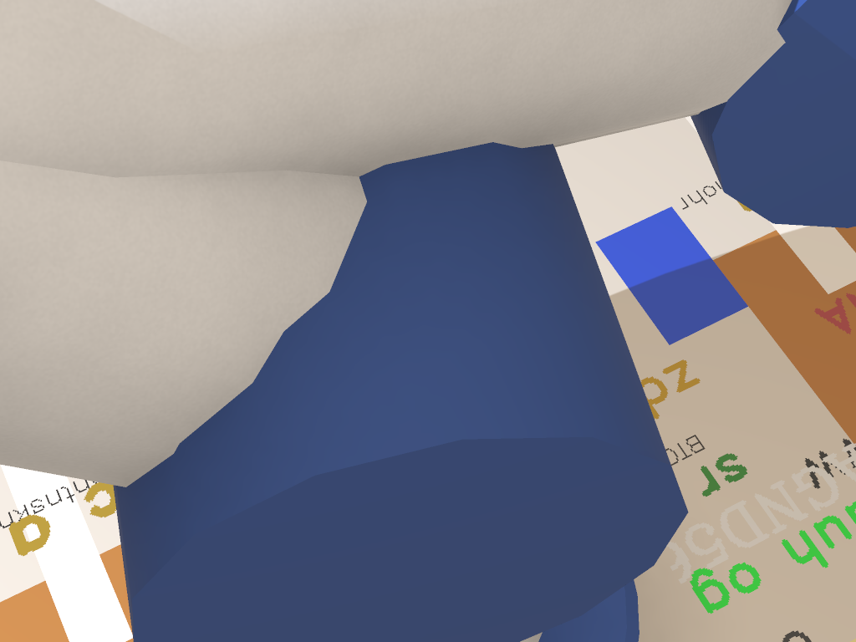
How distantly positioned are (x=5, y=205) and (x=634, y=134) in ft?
1.323

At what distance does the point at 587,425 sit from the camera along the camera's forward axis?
23.7cm

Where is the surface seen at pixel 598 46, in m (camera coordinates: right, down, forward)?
(0.032, -0.051, 0.265)

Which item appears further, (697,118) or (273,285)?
(697,118)

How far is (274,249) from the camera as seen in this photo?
23.6 centimetres

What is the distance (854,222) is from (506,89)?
14.6 cm

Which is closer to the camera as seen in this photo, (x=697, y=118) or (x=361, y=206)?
(x=361, y=206)

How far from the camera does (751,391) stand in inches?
20.11

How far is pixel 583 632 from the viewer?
0.432 m

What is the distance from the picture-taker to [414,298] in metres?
0.241

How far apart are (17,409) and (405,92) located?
8.2cm

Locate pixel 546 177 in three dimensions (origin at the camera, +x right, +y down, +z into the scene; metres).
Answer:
(0.023, -0.028, 0.281)

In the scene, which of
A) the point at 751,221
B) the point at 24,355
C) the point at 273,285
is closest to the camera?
the point at 24,355

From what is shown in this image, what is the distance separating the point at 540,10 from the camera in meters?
0.251

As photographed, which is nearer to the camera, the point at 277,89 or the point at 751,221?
the point at 277,89

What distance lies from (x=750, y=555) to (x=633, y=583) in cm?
5.7

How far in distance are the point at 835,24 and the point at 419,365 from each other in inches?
5.03

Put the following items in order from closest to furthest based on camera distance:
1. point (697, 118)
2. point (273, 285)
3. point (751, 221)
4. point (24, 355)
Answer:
point (24, 355) → point (273, 285) → point (697, 118) → point (751, 221)

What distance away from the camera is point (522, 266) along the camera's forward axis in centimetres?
25.4

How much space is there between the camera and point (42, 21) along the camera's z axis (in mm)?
198

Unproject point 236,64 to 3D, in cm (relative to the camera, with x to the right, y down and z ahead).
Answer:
(-2.9, -3.9, 21.8)

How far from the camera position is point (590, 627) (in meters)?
0.433

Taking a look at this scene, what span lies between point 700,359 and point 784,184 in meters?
0.182
